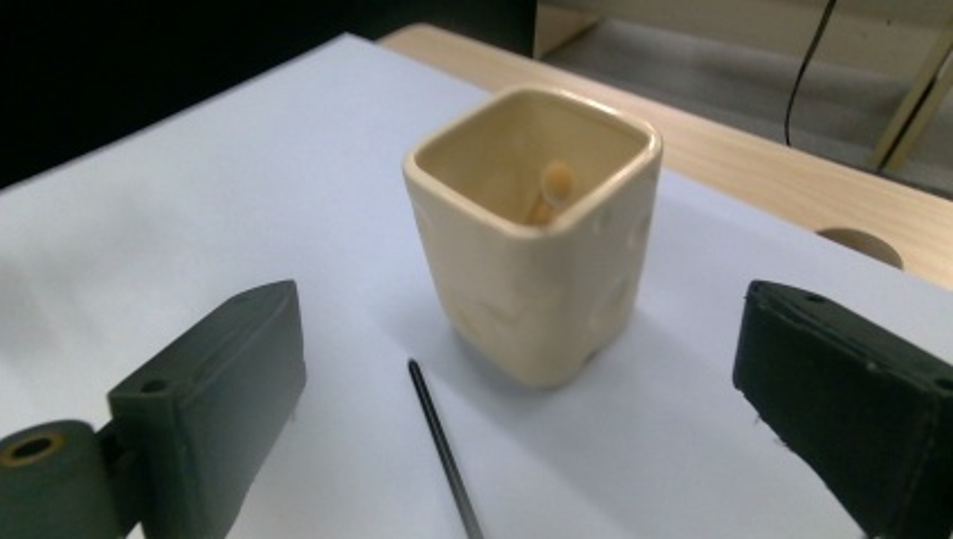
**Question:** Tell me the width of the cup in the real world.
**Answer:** 9.9 cm

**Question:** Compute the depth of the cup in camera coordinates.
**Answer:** 15.9 cm

